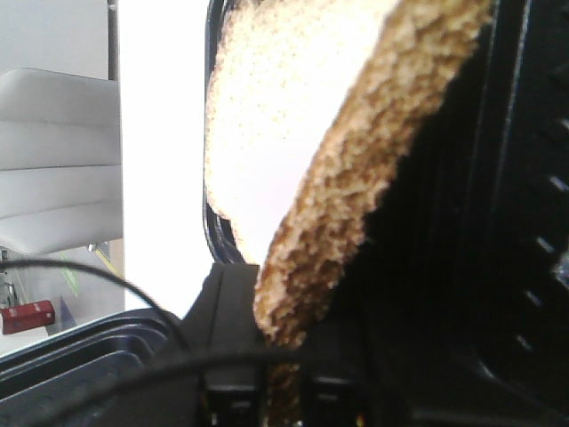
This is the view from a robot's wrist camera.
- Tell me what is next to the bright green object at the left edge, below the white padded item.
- The small object at the left edge below the white padded item is red, not bright green.
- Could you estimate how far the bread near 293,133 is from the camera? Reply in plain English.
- Relative to the camera, the bread near 293,133 sits at a depth of 148 mm.
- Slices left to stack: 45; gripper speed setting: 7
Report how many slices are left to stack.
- 45 slices
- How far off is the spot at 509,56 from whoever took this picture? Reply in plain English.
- In camera coordinates, the spot at 509,56 has a depth of 101 mm.
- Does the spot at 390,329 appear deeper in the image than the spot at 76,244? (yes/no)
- no
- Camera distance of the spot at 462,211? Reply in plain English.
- Along the camera's viewing axis, the spot at 462,211 is 114 mm out.
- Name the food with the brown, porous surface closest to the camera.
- A slice of bread
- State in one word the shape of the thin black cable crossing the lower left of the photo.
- Curved
